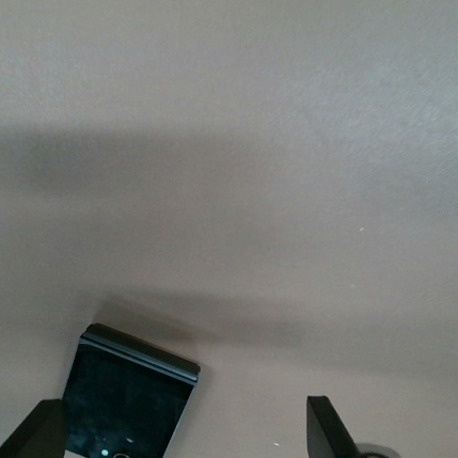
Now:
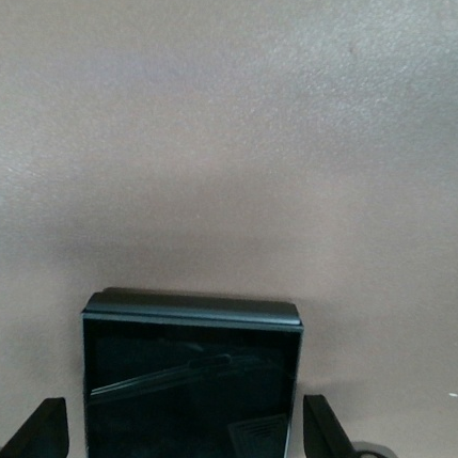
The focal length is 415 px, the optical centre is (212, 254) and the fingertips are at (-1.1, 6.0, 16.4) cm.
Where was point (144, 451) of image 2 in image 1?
[90, 419]
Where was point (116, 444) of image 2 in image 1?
[76, 411]
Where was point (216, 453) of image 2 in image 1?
[129, 433]
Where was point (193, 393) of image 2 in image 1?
[127, 397]
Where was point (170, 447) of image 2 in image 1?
[105, 422]
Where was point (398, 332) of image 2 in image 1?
[253, 400]
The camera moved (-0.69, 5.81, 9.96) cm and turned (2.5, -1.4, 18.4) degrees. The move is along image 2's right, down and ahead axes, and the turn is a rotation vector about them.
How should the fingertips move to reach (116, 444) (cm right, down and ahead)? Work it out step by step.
In image 1: (76, 411)
Lens distortion: small
Without the rotation = (76, 411) rotated by (-2.5, 1.4, -18.4) degrees = (144, 465)
Shift in x = 144 − 116 = 28 px
Pixels from centre = 144 − 212 = -68 px
Depth = (focal length × move right − pixels from centre × move ahead) / shift = (415 × (-0.69) − (-68) × 9.96) / 28 = (-286.35 − (-677.28)) / 28 = 390.93 / 28 = 14.0 cm
Right of the camera = (x − centre x) × depth / focal length = (116 − 212) × 14.0 / 415 = -3.2 cm
Down from the camera = (y − centre y) × depth / focal length = (444 − 254) × 14.0 / 415 = 6.4 cm
From the fingertips = (right, down, depth) − fingertips = (-3.2, 6.4, 14.0) − (-1.1, 6.0, 16.4) = (-2.1, 0.4, -2.4) cm
Would closing now pinch that exact spot? maybe
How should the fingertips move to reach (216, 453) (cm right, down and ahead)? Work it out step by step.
In image 1: (129, 433)
Lens distortion: small
Without the rotation = (129, 433) rotated by (-2.5, 1.4, -18.4) degrees = (202, 470)
Shift in y = 470 − 453 = 17 px
Pixels from centre = 470 − 254 = 216 px
Depth = (focal length × move down − pixels from centre × move ahead) / shift = (415 × 5.81 − 216 × 9.96) / 17 = (2411.15 − 2151.36) / 17 = 259.79 / 17 = 15.3 cm
Right of the camera = (x − centre x) × depth / focal length = (216 − 212) × 15.3 / 415 = 0.1 cm
Down from the camera = (y − centre y) × depth / focal length = (453 − 254) × 15.3 / 415 = 7.3 cm
From the fingertips = (right, down, depth) − fingertips = (0.1, 7.3, 15.3) − (-1.1, 6.0, 16.4) = (1.2, 1.3, -1.1) cm
Would closing now pinch that exact spot? maybe
